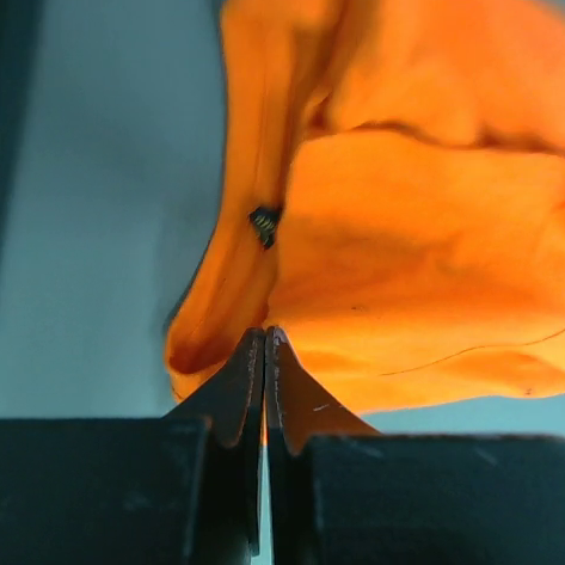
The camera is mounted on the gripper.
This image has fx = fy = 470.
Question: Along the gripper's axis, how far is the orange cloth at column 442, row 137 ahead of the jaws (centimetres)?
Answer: 7.4 centimetres

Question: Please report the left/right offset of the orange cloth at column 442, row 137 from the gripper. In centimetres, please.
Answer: right: 6.7 centimetres

